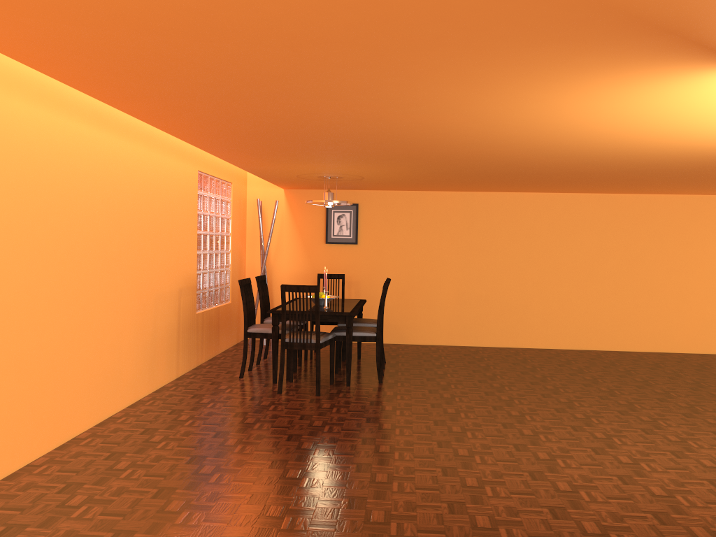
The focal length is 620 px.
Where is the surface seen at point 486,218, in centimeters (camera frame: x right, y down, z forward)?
(142, -55, 684)

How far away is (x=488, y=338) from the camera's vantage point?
22.6 feet

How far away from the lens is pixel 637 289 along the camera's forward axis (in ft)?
22.1

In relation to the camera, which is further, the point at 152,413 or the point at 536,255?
the point at 536,255

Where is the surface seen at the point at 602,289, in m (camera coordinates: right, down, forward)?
(2.67, 0.23, 6.77)

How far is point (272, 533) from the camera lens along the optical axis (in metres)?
2.34

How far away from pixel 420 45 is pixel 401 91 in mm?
574

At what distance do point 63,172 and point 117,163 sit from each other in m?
0.62

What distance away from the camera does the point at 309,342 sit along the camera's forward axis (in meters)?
4.52

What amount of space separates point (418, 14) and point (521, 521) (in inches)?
76.5

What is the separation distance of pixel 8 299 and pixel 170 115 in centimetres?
114

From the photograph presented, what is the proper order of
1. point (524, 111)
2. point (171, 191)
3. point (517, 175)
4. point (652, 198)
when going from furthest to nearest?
point (652, 198), point (517, 175), point (171, 191), point (524, 111)

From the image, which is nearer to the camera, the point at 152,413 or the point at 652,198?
the point at 152,413

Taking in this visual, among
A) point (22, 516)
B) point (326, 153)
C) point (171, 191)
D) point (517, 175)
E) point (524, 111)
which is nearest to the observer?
point (22, 516)

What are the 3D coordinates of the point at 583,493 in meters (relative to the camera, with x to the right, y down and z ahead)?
(1.01, 1.01, 2.79)

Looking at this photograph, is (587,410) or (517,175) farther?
(517,175)

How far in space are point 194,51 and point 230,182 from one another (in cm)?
445

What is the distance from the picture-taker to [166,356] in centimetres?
473

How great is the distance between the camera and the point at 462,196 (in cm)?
685

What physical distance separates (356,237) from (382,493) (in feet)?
14.4

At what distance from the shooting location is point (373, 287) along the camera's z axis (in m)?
6.96

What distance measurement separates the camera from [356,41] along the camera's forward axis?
6.23ft

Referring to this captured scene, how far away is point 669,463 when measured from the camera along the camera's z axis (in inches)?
126
